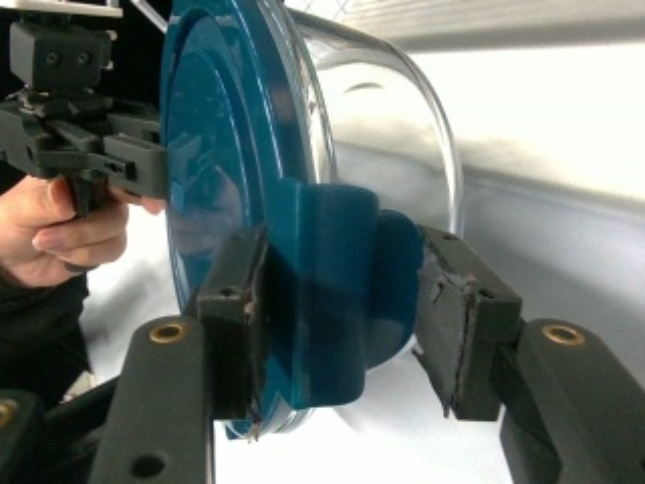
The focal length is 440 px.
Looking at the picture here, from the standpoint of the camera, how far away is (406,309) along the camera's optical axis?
0.328 ft

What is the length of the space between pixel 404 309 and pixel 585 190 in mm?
121

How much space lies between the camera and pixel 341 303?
0.088 meters

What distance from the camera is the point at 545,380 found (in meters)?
0.062

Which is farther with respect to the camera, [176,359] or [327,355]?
[327,355]

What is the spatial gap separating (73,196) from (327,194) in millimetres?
212

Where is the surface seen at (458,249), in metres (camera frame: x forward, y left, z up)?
(0.092, -0.028, -0.001)

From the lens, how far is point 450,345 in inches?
3.20

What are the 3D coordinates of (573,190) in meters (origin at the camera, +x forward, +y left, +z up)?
(0.183, -0.101, 0.021)

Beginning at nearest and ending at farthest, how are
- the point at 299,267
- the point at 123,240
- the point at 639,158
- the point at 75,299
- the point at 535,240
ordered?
the point at 299,267, the point at 639,158, the point at 535,240, the point at 123,240, the point at 75,299

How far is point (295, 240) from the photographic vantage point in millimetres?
84

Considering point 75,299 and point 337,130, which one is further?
point 75,299

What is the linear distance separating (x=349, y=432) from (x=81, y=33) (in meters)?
0.260

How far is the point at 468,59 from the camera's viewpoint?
26.1cm

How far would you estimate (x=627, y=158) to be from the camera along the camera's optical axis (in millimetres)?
173

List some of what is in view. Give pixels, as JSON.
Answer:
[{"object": "clear bowl", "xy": [394, 122]}]

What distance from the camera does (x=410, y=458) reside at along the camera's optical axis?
0.175 metres
